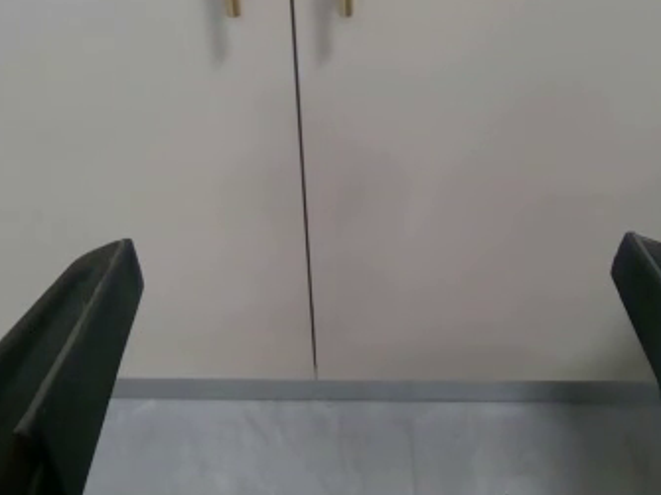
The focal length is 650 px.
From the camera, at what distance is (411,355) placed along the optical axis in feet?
2.601

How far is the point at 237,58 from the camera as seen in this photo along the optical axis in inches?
21.31

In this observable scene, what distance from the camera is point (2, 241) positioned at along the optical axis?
67.3 cm

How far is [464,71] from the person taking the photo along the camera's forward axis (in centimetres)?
54.5

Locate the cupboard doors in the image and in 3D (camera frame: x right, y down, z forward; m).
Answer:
[496, 121], at (0.147, -0.111, 0.575)

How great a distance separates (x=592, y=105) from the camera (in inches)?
22.16

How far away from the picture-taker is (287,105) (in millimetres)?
569

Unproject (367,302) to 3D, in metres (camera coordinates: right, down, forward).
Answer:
(0.043, 0.063, 0.730)

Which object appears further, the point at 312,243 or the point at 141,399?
the point at 141,399

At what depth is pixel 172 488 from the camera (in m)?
0.842

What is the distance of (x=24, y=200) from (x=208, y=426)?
1.379ft

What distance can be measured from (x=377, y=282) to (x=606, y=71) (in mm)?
307

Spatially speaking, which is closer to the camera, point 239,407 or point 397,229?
point 397,229

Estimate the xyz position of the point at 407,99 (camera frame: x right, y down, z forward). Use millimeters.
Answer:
(67, -127, 564)

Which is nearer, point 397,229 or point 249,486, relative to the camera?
point 397,229

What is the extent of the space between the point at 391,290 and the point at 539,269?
16.1cm

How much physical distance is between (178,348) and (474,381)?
1.240 ft

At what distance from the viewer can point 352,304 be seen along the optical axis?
2.405ft
